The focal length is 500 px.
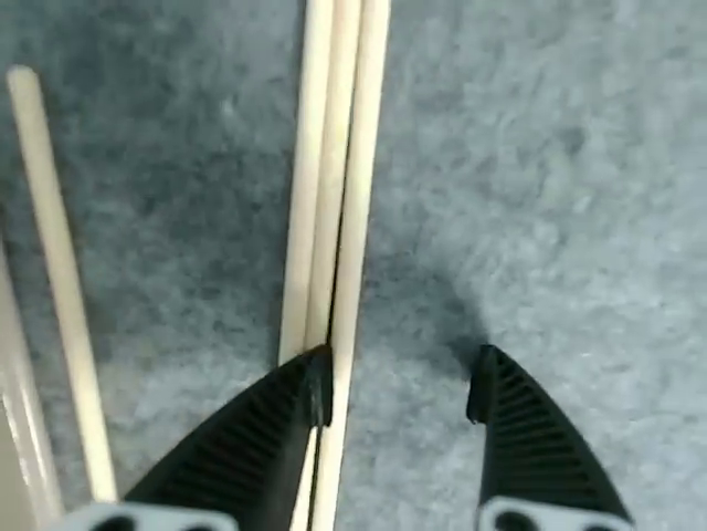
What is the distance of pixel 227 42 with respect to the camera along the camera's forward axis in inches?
4.17

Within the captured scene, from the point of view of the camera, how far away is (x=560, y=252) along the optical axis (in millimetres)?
116

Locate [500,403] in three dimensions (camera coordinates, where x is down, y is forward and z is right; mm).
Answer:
(28, 100, 27)

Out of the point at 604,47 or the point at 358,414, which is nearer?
the point at 604,47

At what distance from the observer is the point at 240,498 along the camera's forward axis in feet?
0.26

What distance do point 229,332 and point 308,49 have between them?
0.07 metres

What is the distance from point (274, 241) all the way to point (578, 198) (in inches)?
2.76

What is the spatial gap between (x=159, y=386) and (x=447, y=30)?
10.7 centimetres

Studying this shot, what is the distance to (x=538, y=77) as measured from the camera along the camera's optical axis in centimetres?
10.7

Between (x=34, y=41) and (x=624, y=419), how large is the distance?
0.535 ft

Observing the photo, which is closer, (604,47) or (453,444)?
(604,47)

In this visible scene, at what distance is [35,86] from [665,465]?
0.580 feet

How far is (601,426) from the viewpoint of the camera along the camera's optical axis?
127 mm

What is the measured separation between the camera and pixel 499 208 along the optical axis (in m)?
0.11

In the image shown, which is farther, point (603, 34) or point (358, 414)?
point (358, 414)

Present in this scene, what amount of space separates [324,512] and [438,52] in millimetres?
116

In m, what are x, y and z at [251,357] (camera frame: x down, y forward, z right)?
(0.023, 0.123, -0.028)

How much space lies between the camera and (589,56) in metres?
0.11

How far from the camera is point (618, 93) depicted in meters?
0.11

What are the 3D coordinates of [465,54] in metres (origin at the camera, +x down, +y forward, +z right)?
(-0.045, 0.106, 0.021)

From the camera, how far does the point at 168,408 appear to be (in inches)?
4.98
